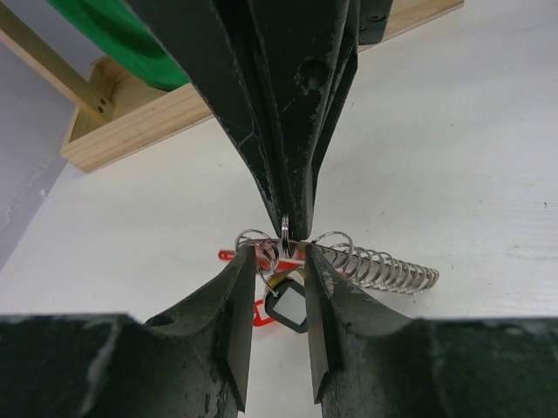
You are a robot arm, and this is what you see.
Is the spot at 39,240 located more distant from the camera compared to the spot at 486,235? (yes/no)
yes

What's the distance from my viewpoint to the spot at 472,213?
264 mm

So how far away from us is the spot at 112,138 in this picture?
476 mm

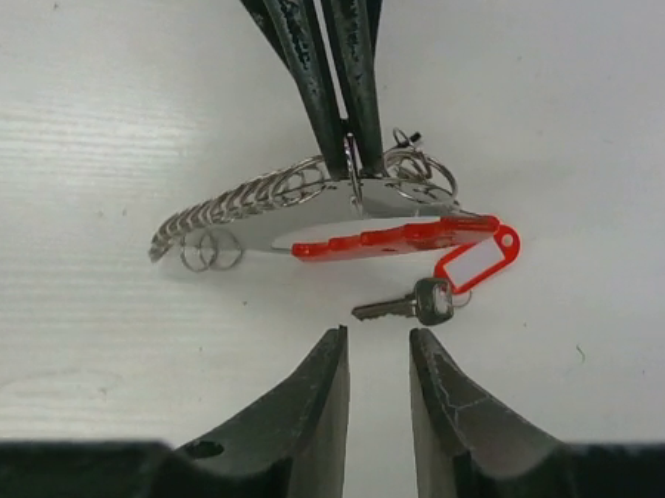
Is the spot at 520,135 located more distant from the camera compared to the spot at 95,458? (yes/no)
yes

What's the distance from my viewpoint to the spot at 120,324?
270 mm

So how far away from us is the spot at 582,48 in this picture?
323 mm

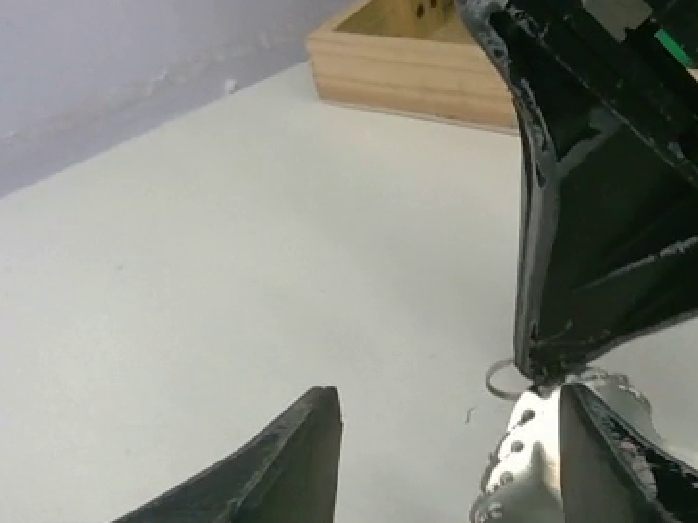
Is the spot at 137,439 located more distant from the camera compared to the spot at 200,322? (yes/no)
no

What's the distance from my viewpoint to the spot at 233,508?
88 mm

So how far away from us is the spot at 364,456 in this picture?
317 mm

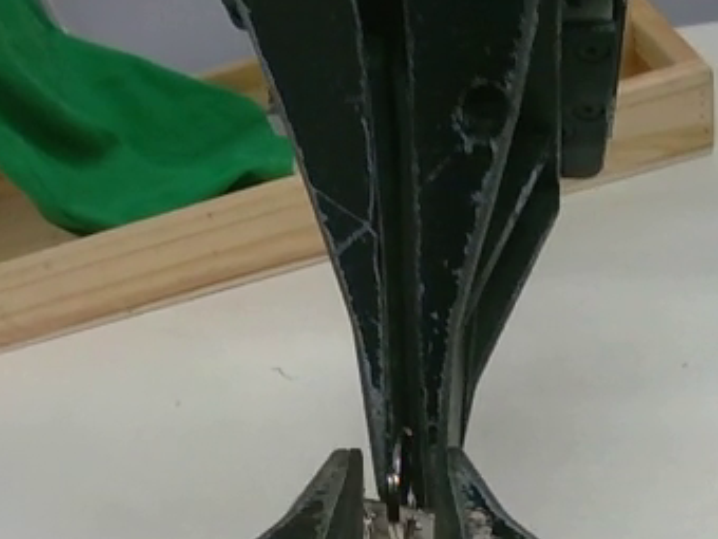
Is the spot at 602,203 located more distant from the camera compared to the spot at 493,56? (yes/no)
yes

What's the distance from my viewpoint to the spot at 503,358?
390 mm

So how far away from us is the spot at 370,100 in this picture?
133 mm

